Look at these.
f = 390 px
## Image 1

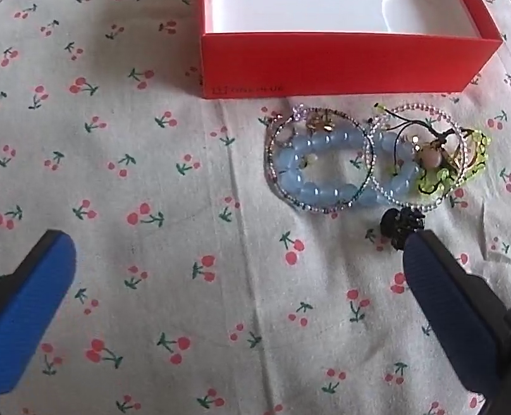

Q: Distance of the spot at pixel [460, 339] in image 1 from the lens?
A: 0.079 m
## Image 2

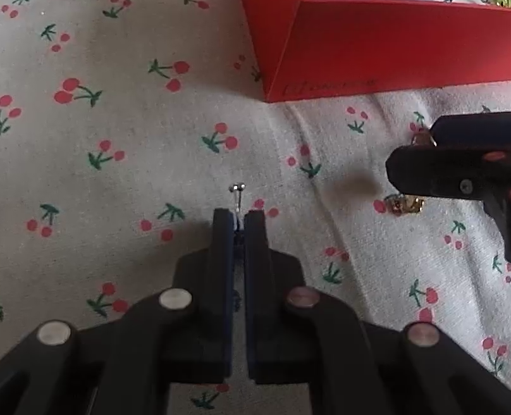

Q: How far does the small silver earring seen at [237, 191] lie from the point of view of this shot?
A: 0.130 m
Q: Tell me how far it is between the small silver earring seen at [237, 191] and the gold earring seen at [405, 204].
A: 0.065 m
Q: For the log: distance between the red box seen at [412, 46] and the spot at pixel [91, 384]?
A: 0.140 m
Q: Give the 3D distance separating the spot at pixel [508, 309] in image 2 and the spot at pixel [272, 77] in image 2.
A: 0.138 m
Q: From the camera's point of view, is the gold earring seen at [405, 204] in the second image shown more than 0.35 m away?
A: No
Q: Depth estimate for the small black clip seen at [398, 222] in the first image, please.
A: 0.195 m
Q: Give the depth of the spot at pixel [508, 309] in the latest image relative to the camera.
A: 0.137 m
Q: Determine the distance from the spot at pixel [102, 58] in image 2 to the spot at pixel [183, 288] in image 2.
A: 0.094 m
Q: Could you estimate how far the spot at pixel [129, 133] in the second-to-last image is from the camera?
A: 0.200 m
